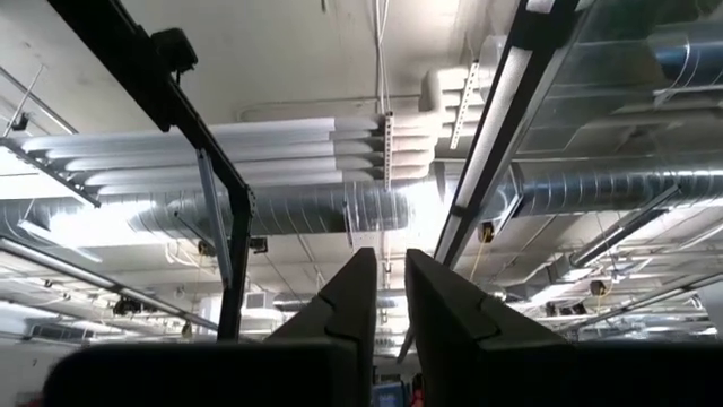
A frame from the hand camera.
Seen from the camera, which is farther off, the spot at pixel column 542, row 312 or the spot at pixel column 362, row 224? spot at pixel column 542, row 312
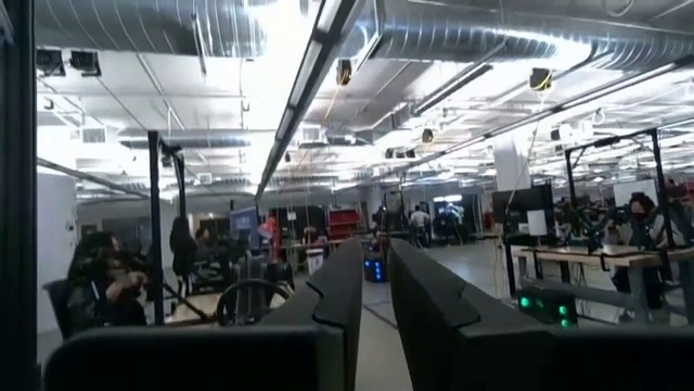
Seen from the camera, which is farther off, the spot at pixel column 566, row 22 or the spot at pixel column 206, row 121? spot at pixel column 206, row 121
